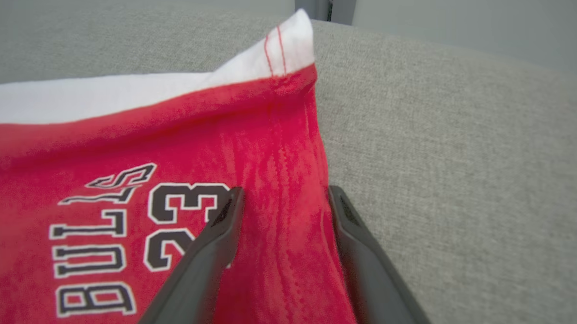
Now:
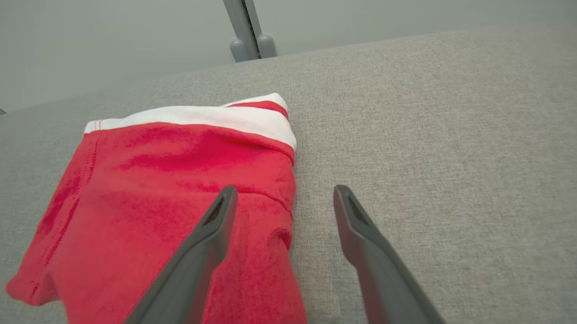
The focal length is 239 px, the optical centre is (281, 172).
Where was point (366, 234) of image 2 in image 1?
on the gripper
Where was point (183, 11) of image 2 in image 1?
out of view
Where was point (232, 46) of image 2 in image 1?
out of view
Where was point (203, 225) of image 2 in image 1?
on the gripper
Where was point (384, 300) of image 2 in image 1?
on the gripper
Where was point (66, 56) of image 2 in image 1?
out of view
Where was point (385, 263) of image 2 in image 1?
on the gripper
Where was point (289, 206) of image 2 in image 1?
moved
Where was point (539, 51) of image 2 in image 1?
out of view
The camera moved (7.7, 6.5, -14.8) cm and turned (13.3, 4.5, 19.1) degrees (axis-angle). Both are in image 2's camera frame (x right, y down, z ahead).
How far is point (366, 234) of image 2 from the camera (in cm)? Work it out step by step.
Match in image 1: it moves with the camera, so can't triangulate
Depth by eye: about 8.2 cm
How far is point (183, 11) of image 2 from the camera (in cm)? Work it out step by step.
Match in image 1: out of view, so can't triangulate
Depth by eye: about 54.7 cm
